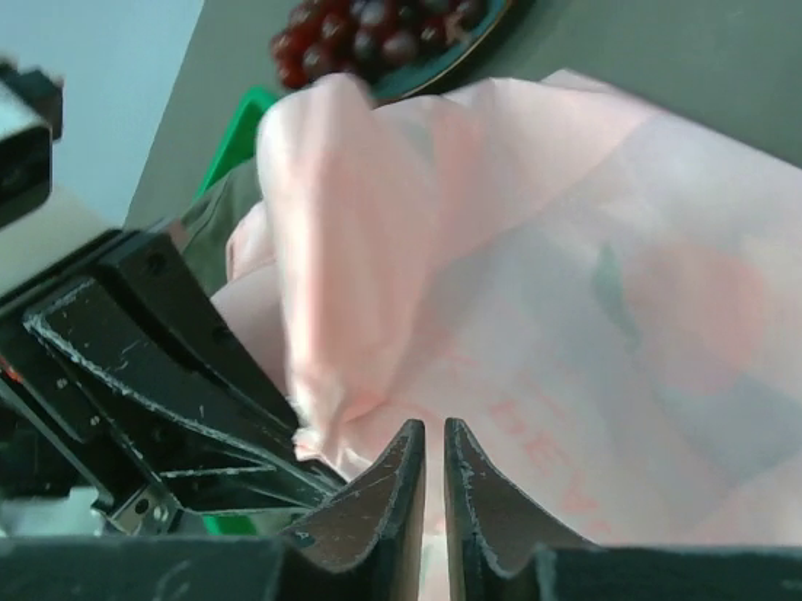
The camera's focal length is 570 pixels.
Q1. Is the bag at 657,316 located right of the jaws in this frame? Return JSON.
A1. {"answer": true}

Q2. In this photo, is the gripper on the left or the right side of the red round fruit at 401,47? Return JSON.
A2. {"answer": "right"}

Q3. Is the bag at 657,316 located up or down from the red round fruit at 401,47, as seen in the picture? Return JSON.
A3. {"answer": "down"}

